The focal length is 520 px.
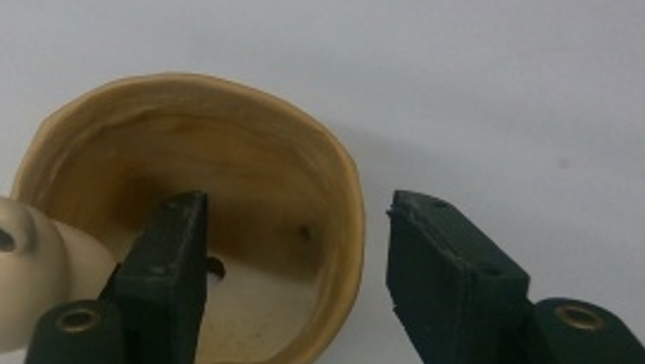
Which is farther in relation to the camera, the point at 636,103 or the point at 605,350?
the point at 636,103

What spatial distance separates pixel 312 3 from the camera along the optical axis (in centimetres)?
21.2

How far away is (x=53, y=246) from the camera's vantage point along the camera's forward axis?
2.70 inches

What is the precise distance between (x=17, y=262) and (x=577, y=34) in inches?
8.39

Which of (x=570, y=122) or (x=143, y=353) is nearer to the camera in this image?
(x=143, y=353)

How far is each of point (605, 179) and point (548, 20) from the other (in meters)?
0.07

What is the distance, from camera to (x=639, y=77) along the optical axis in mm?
211

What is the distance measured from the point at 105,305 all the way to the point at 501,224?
15.2 cm

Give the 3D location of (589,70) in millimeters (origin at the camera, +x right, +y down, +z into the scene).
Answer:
(99, -42, 211)

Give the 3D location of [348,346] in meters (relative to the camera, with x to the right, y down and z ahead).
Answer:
(0.008, 0.054, 0.172)

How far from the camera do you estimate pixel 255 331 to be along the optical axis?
170mm

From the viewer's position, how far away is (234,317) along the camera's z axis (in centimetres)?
17.1

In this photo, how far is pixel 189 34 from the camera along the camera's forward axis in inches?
8.04

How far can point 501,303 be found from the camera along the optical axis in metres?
0.07

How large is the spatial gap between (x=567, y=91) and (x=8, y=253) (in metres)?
0.20

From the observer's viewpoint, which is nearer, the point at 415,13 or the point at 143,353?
the point at 143,353

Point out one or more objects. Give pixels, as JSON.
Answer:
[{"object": "cup", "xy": [310, 155]}]

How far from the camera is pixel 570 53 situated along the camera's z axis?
213 mm
